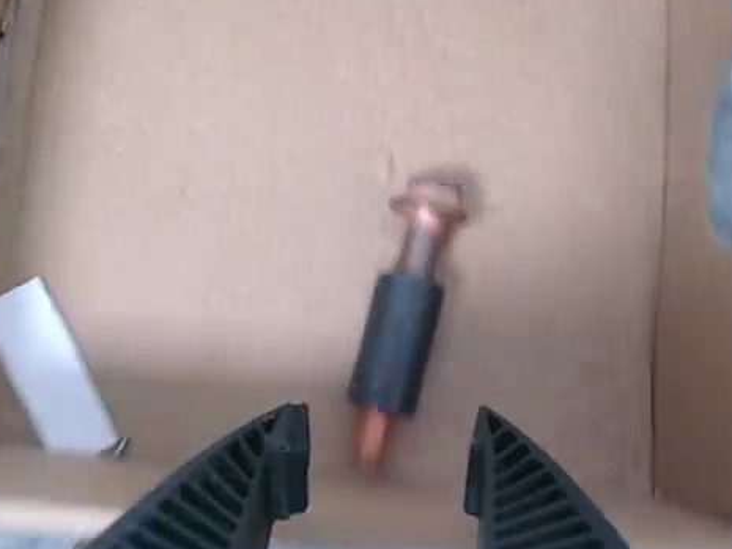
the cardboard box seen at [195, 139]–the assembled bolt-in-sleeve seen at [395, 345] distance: 8.1 centimeters
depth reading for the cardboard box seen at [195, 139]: 19.9 centimeters
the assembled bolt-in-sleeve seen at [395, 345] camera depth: 17.5 centimeters
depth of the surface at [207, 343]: 18.9 centimeters
